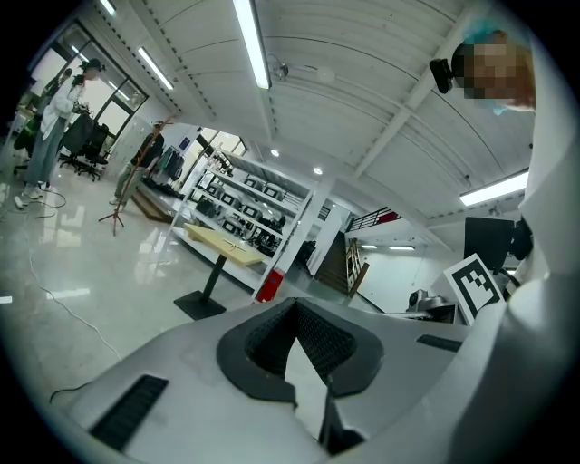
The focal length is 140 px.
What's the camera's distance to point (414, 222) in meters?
2.48 metres or so.
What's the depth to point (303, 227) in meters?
Looks like 2.41 metres.
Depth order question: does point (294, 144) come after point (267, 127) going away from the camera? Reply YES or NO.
YES
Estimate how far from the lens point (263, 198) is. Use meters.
Approximately 2.39 metres.
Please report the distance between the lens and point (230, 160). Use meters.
It's roughly 2.52 metres from the lens.
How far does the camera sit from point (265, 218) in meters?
The camera is 2.29 metres from point (265, 218).
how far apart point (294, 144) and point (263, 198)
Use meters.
About 1.41 metres.
